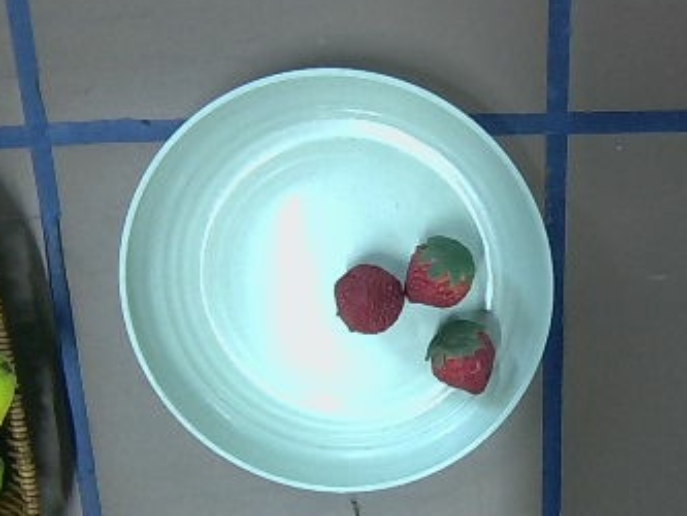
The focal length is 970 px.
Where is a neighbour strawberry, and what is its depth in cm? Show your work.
Position in the image: (370, 298)
Endpoints: (335, 299), (403, 299)
Size in the image = 403 - 335 = 68 px
Real size ≈ 3.1 cm
Distance from the camera = focal length * real size / size in the image = 970 * 3.1 / 68 = 44.2 cm
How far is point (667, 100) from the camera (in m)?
0.44
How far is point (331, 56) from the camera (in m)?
0.43
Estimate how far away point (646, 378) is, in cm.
48.0
